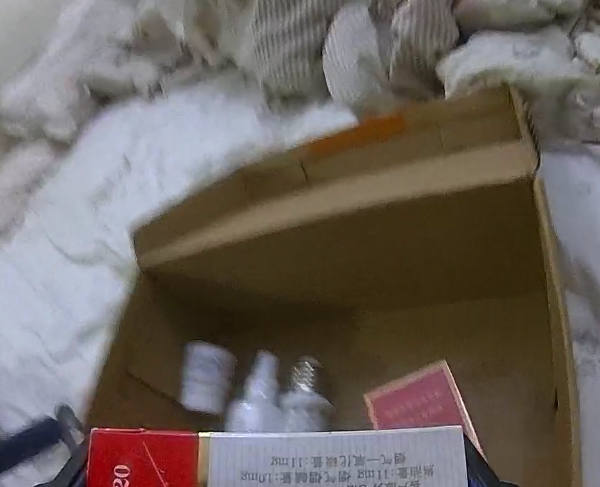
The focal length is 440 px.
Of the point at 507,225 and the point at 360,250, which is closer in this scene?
the point at 507,225

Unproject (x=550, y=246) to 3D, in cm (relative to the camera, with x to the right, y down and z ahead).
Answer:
(10.7, -0.3, 16.7)

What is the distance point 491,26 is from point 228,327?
39.1 centimetres

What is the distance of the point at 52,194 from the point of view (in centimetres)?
103.3

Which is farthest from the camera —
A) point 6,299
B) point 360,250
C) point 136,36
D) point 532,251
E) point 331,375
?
point 136,36

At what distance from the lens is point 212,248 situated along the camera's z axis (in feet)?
0.960

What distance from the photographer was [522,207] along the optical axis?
0.676ft

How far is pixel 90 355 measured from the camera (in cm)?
47.1

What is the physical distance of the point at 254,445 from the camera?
84mm

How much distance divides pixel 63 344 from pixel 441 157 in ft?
1.678

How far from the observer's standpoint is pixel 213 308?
353 millimetres

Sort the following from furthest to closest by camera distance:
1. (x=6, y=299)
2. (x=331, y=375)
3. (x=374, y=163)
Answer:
(x=6, y=299) → (x=374, y=163) → (x=331, y=375)

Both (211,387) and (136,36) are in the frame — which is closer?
(211,387)

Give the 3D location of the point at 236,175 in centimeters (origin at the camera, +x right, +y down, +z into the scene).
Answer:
(-6.7, -7.4, 46.8)

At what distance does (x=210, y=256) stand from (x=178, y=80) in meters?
0.852

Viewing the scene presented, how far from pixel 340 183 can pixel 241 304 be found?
153mm

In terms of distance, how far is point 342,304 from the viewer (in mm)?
313

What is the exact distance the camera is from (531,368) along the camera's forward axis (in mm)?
230

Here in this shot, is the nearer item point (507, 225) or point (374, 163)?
point (507, 225)

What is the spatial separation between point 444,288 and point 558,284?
12.2 cm

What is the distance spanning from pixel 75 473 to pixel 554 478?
22.6 cm

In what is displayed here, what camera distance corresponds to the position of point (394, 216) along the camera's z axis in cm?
23.6

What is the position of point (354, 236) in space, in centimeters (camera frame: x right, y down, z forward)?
(3.2, -0.4, 25.6)
